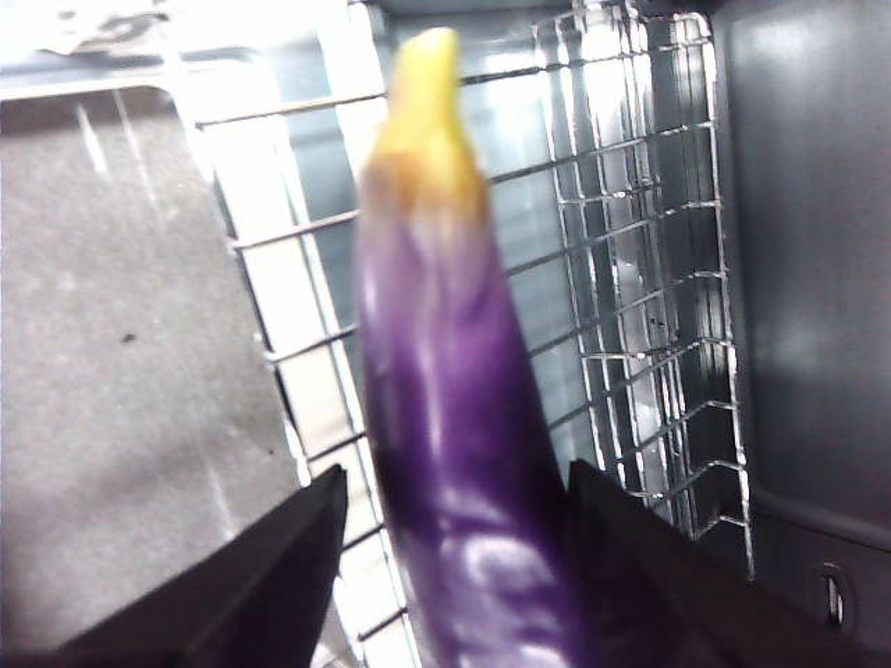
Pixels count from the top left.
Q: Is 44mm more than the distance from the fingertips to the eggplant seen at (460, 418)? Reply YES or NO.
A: YES
